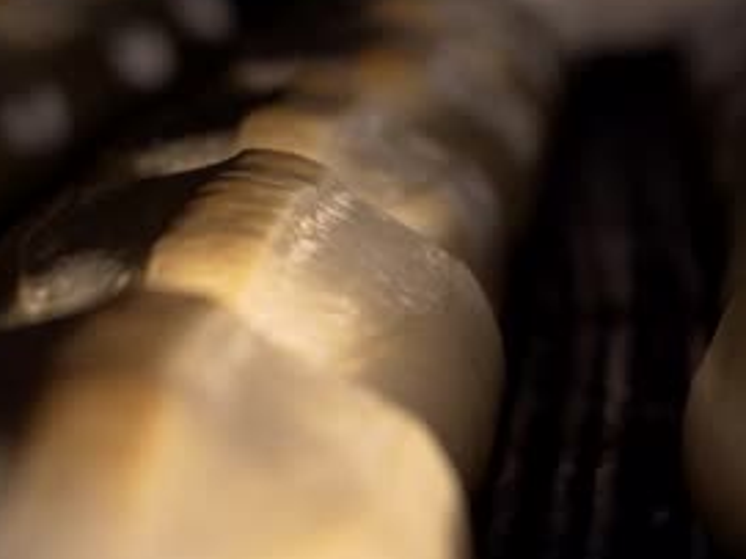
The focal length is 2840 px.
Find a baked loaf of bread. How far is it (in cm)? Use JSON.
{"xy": [268, 279], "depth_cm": 60.6}
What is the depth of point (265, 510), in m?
0.543
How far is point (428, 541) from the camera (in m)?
0.576
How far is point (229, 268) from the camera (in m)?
0.601
